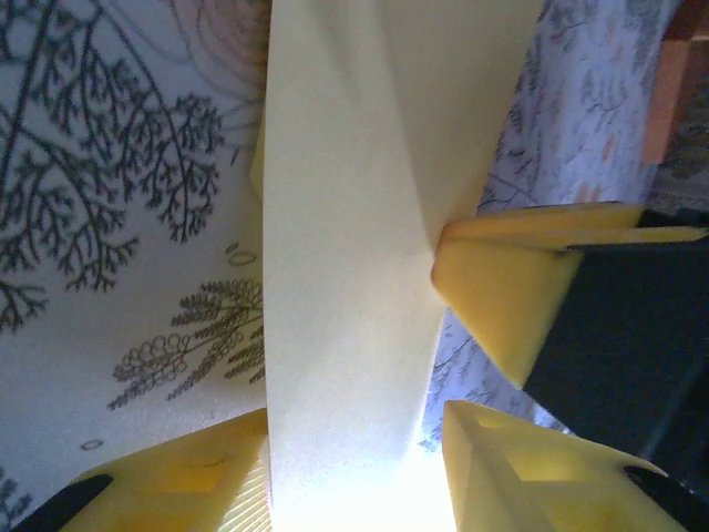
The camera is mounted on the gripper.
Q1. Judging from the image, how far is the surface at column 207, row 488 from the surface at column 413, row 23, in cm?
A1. My estimate is 10.4 centimetres.

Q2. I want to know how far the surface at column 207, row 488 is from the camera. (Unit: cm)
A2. The surface at column 207, row 488 sits about 7.0 centimetres away.

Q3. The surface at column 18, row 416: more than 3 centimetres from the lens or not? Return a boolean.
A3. True

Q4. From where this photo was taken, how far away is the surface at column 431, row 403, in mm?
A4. Maybe 181 millimetres.

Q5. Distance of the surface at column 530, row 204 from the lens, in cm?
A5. Depth: 20.2 centimetres.

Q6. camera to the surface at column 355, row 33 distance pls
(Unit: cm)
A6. I'd estimate 8.5 centimetres.

